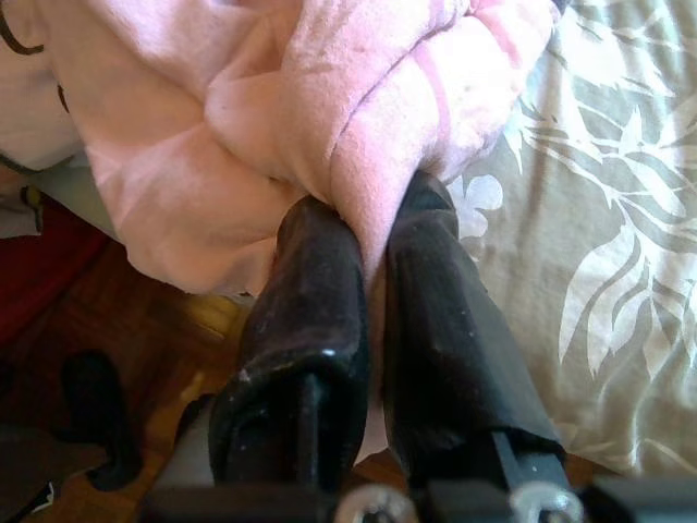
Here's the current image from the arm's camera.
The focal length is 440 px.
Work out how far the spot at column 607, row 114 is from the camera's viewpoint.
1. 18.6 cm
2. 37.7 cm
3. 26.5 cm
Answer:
3. 26.5 cm
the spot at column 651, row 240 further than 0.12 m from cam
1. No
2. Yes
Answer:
2. Yes
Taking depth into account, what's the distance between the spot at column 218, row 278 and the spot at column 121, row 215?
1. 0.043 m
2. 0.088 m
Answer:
1. 0.043 m
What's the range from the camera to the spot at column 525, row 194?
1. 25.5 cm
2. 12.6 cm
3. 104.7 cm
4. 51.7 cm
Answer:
1. 25.5 cm
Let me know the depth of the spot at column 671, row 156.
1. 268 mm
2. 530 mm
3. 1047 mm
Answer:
1. 268 mm
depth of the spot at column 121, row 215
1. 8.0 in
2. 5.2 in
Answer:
2. 5.2 in
